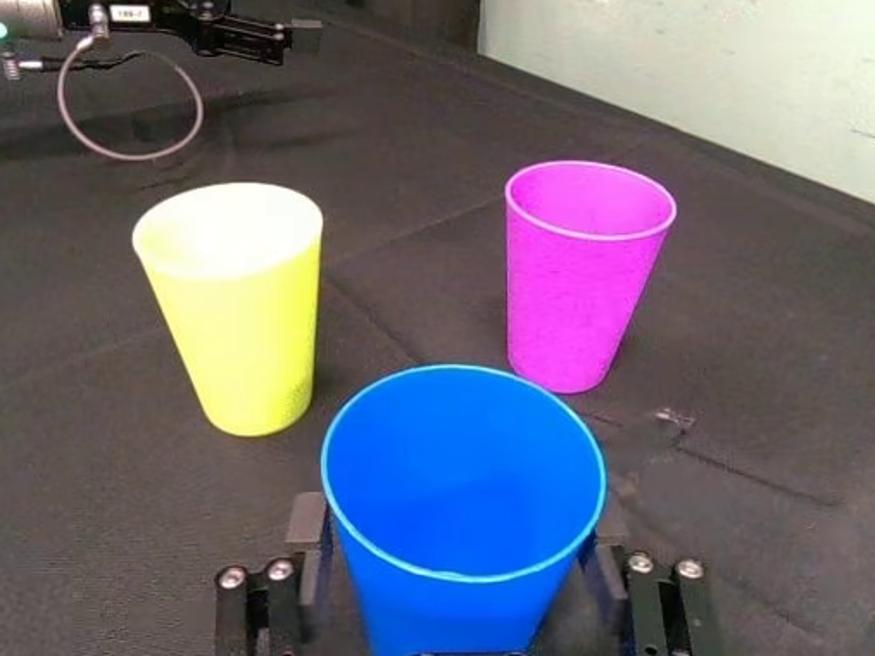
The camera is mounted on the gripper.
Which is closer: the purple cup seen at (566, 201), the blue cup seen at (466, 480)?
The blue cup.
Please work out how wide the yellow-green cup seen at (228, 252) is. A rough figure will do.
About 5 cm.
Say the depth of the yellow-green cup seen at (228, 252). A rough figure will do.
About 26 cm.
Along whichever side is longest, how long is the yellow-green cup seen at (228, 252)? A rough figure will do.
About 10 cm.
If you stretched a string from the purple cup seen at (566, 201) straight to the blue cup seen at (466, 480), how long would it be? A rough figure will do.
About 15 cm.
